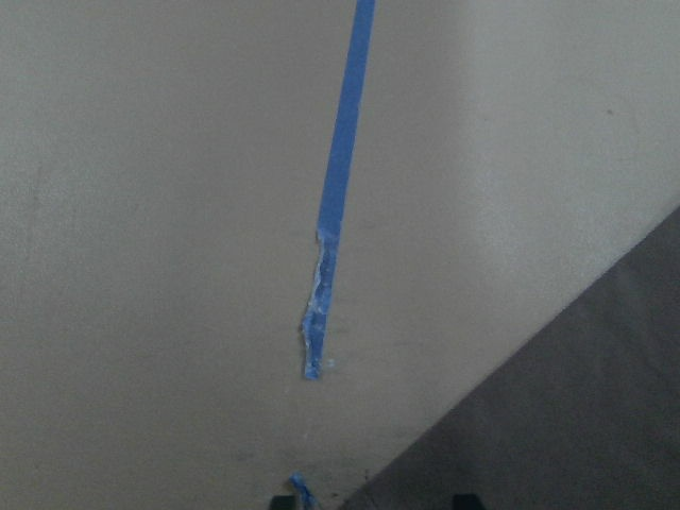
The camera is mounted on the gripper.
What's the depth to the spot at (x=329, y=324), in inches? Approximately 7.2 inches
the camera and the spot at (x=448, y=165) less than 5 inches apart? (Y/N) N
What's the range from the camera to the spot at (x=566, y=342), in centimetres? Approximately 18.0 centimetres
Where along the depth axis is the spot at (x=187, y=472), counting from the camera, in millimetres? Approximately 159 millimetres
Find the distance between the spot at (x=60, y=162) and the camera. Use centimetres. Approximately 21.5 centimetres
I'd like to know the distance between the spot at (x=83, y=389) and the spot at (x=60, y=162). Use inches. Approximately 4.1 inches
